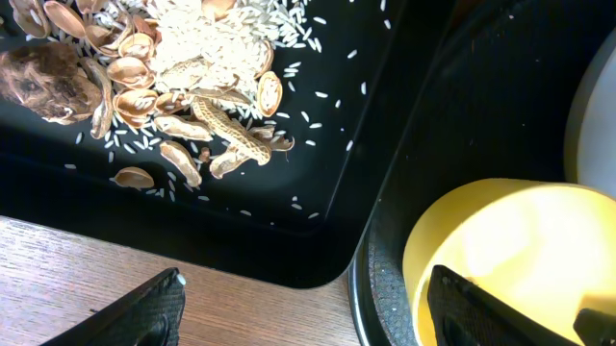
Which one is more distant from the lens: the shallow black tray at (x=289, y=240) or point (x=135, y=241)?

shallow black tray at (x=289, y=240)

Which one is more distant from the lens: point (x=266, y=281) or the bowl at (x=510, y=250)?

bowl at (x=510, y=250)

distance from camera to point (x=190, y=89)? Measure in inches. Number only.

6.3

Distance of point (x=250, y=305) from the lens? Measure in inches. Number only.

8.1

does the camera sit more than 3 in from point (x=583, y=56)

Yes

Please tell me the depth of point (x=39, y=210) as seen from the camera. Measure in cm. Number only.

14.3

